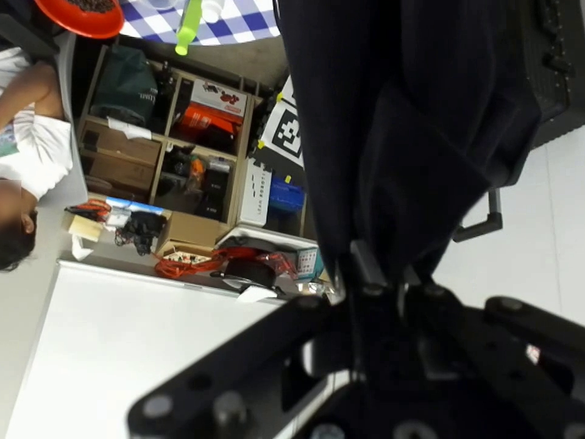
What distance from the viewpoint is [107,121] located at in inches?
80.49

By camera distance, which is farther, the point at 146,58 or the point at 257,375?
the point at 146,58

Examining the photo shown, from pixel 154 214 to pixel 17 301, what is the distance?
33.48 inches

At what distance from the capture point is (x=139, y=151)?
6.962 ft

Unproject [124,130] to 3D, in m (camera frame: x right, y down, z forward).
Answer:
(-0.780, -0.414, 2.071)

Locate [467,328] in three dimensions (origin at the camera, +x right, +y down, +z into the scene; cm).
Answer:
(4.0, 2.5, 10.3)

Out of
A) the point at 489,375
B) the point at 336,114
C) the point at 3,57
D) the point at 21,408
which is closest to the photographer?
the point at 489,375

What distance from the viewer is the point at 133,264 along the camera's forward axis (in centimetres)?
231.6

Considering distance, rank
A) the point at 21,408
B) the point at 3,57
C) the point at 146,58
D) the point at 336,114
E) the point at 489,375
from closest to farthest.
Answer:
the point at 489,375, the point at 336,114, the point at 3,57, the point at 21,408, the point at 146,58

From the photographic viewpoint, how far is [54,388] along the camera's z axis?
207.5 cm

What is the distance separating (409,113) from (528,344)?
0.099 meters

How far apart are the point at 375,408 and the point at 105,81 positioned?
2.392 m

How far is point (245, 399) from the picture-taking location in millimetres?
92

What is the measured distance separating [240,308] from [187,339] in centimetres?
32.2

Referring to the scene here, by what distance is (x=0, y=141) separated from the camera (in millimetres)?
1401

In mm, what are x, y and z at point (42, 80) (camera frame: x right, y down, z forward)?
(-750, -417, 1347)

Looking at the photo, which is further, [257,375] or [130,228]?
[130,228]

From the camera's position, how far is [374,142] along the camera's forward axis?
18.5 centimetres

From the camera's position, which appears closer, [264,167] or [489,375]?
[489,375]

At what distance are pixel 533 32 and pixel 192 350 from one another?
201.2 centimetres

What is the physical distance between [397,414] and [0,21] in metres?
1.341

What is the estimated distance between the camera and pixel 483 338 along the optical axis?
0.099 meters

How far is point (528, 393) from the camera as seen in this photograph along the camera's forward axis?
81mm
